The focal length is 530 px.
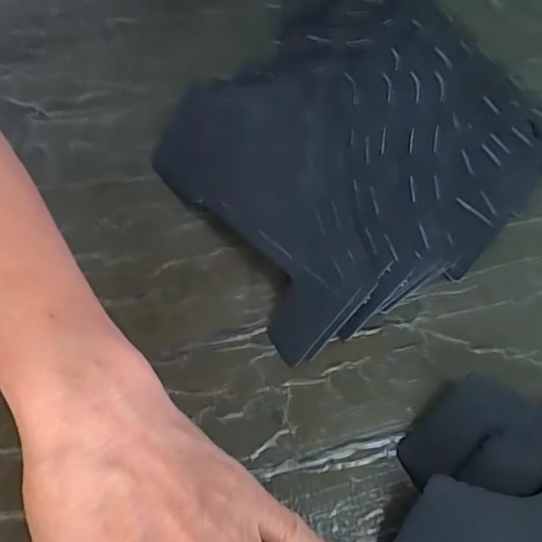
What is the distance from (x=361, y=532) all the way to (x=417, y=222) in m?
0.180

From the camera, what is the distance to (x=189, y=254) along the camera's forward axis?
1.087 feet

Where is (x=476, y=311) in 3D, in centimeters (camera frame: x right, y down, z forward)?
(12.6, 2.5, 33.2)

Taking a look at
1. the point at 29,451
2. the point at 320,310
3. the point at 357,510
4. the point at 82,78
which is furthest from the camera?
the point at 82,78

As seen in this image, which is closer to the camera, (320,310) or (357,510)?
(357,510)

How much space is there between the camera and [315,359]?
299mm

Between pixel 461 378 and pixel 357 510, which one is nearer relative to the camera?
pixel 357 510

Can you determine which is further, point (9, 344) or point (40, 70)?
point (40, 70)

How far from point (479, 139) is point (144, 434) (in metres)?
0.307

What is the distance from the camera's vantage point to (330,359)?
0.303 metres

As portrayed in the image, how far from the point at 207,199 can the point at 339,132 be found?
0.307 ft

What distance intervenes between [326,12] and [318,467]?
343mm

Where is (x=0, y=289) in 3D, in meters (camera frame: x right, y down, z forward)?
(-0.098, 0.007, 0.189)

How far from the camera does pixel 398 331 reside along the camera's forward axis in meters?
0.318

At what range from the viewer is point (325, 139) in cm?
33.6

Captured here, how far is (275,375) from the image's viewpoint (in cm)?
29.4

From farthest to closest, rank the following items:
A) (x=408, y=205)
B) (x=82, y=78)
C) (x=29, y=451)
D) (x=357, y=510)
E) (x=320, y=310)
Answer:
(x=82, y=78) > (x=408, y=205) > (x=320, y=310) > (x=357, y=510) > (x=29, y=451)

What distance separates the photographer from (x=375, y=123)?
1.133ft

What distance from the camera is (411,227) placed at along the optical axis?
330 millimetres

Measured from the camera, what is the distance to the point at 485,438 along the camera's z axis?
275 millimetres

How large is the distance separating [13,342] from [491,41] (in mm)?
443

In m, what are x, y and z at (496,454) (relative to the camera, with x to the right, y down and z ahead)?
(0.113, 0.092, 0.269)

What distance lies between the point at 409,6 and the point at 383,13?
0.023 meters
